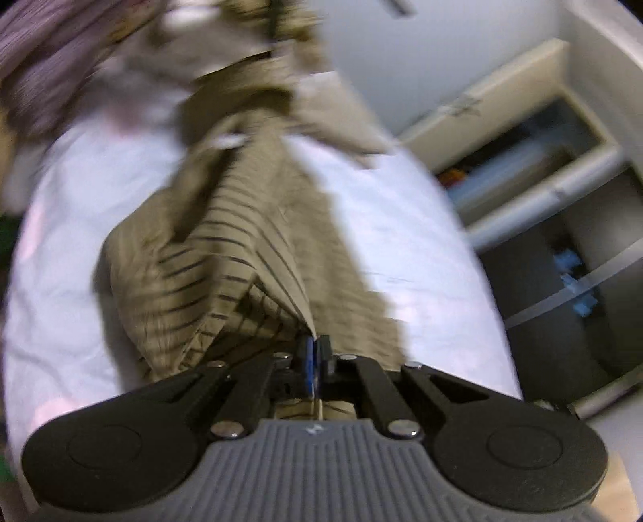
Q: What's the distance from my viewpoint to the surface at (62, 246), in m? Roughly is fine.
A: I'd say 0.17 metres.
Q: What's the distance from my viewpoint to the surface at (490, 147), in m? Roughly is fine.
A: I'd say 2.70 metres.
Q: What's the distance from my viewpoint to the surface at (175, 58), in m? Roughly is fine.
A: I'd say 0.29 metres.
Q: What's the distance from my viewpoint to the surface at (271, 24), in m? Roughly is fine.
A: I'd say 0.23 metres.
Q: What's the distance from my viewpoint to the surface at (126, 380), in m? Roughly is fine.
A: I'd say 0.17 metres.
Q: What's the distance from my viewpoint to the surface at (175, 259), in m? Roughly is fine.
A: I'd say 0.15 metres.
